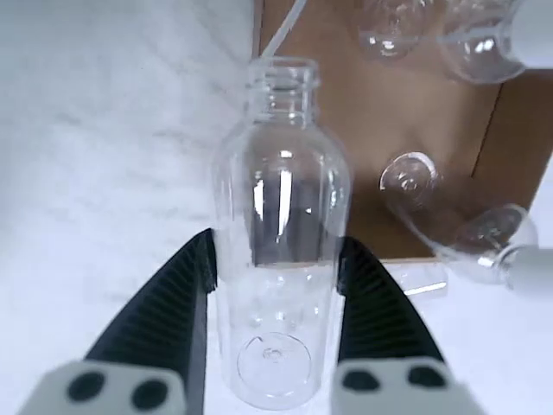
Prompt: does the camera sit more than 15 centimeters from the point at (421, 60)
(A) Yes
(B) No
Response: A

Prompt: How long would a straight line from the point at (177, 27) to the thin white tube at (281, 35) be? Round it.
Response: 5 centimeters

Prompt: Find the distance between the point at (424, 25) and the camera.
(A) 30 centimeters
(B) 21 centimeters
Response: B

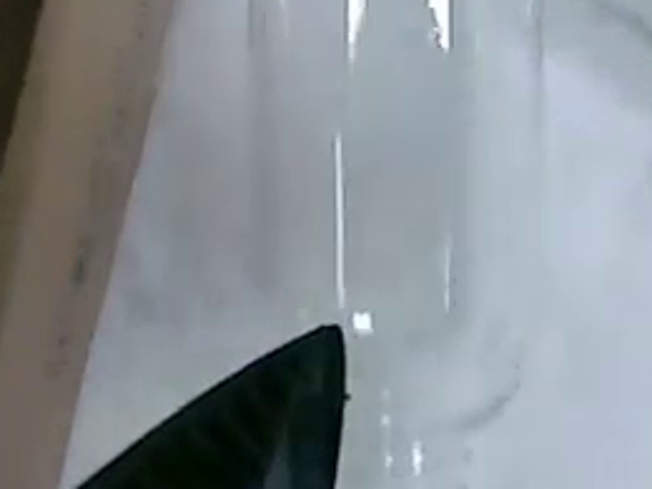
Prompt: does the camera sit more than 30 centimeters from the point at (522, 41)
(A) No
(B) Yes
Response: A

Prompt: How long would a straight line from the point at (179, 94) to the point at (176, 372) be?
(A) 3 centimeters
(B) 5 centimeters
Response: B

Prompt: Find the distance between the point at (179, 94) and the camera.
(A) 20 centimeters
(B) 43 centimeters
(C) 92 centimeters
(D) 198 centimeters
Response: A

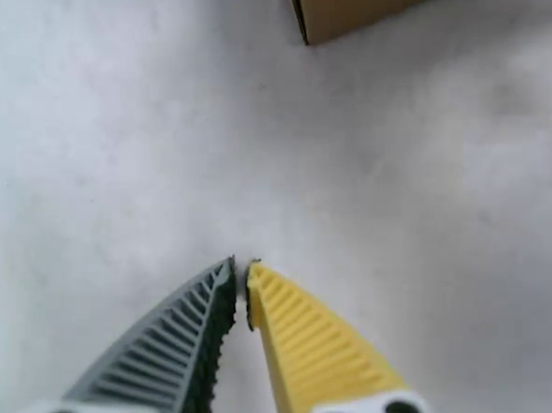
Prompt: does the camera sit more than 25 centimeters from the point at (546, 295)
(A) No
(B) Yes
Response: A

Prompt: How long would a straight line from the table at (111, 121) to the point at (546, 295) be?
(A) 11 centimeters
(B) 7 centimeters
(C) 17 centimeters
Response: C

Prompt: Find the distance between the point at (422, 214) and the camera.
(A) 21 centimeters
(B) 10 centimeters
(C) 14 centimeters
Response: C

